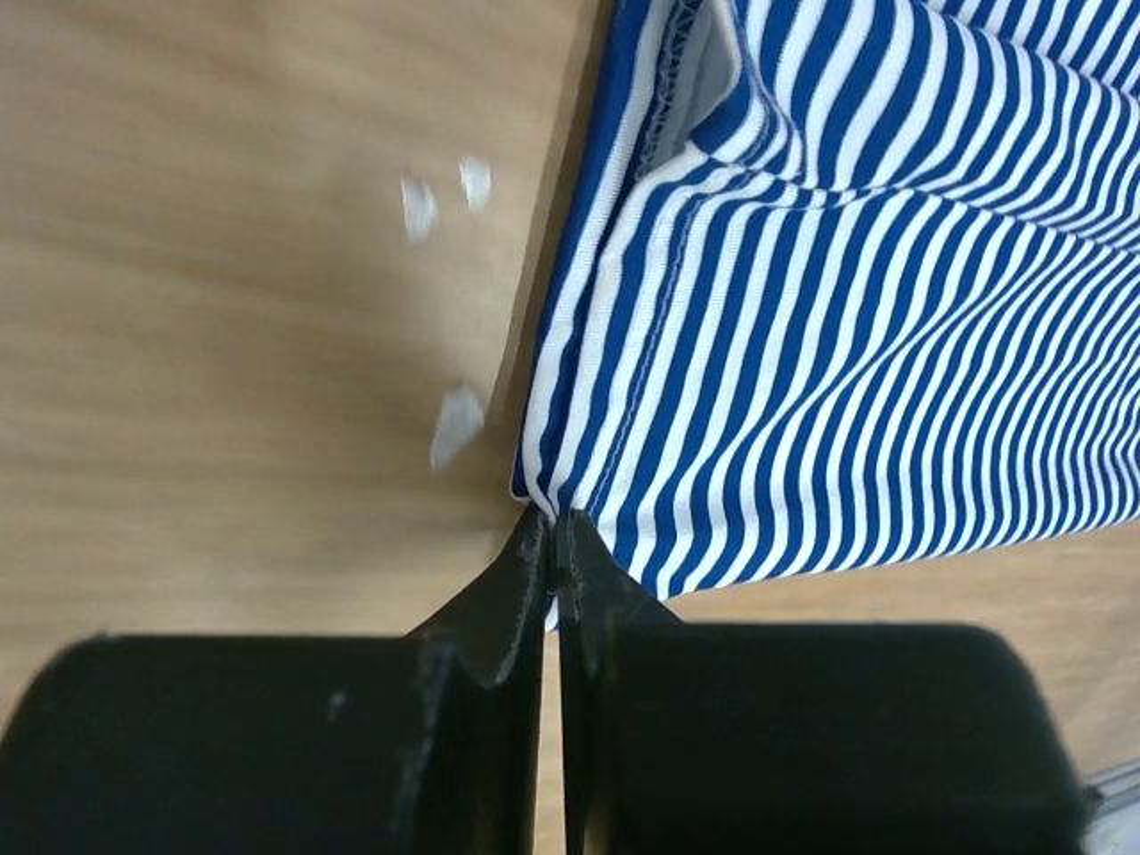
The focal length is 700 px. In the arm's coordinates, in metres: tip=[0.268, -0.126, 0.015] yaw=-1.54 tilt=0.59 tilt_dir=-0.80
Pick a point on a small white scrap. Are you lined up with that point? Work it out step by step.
Small white scrap: pixel (460, 410)
Going straight down, the gripper lands at: (547, 506)
Offset right in the picture ~ -0.018 m
Offset up in the picture ~ 0.027 m
Picture right, in the arm's axes = (cos(yaw), sin(yaw)) = (cos(-1.54), sin(-1.54)) = (0.031, -1.000)
Picture up, in the arm's axes = (-sin(yaw), cos(yaw)) = (1.000, 0.031)
Move = offset right * picture right + offset up * picture up = -0.018 * (0.031, -1.000) + 0.027 * (1.000, 0.031) = (0.026, 0.019) m
New position = tip + move = (0.268, -0.126) + (0.026, 0.019) = (0.294, -0.107) m
Distance to move = sqrt(0.026**2 + 0.019**2) = 0.032 m
Lined up (within 0.02 m)? 0.032 >= 0.02, so no
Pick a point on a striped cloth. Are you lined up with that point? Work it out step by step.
Striped cloth: pixel (841, 325)
Going straight down, the gripper lands at: (547, 506)
Offset right in the picture ~ 0.074 m
Offset up in the picture ~ 0.032 m
Picture right, in the arm's axes = (cos(yaw), sin(yaw)) = (cos(-1.54), sin(-1.54)) = (0.031, -1.000)
Picture up, in the arm's axes = (-sin(yaw), cos(yaw)) = (1.000, 0.031)
Move = offset right * picture right + offset up * picture up = 0.074 * (0.031, -1.000) + 0.032 * (1.000, 0.031) = (0.034, -0.073) m
New position = tip + move = (0.268, -0.126) + (0.034, -0.073) = (0.302, -0.199) m
Distance to move = sqrt(0.034**2 + (-0.073)**2) = 0.081 m
Lined up (within 0.02 m)? 0.081 >= 0.02, so no
